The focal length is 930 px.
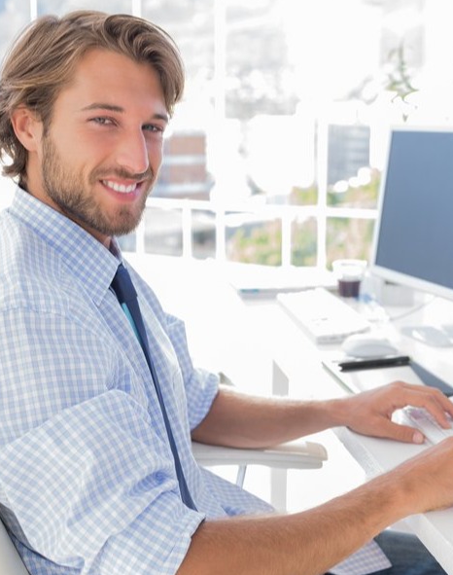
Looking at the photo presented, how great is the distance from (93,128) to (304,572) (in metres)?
0.68

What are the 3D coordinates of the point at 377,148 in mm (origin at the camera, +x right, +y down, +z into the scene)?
(824, -757, 5065)

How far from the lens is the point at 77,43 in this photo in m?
1.31

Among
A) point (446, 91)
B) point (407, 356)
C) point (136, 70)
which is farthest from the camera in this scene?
point (446, 91)

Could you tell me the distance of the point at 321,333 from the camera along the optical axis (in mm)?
1968

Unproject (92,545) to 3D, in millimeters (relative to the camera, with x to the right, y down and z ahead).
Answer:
(-138, 265, 948)

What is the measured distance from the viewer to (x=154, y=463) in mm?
1011

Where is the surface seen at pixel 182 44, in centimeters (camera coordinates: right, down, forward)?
(-31, -171, 655)

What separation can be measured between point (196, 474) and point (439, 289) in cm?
80

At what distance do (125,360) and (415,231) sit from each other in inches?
44.0

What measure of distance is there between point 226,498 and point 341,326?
636 millimetres

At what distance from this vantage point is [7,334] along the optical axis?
1002 millimetres

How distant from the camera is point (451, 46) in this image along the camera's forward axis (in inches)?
229

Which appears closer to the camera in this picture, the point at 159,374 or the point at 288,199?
the point at 159,374

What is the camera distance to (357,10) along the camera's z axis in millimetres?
6142

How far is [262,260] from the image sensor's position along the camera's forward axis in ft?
23.6

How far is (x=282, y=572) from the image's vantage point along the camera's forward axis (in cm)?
103

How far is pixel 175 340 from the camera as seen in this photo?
5.20 feet

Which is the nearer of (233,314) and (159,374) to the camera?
(159,374)

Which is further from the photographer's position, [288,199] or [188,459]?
[288,199]

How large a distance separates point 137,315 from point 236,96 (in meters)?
5.68

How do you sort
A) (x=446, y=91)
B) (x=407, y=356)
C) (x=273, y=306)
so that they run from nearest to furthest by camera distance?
(x=407, y=356)
(x=273, y=306)
(x=446, y=91)

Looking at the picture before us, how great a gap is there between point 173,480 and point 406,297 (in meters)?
1.39
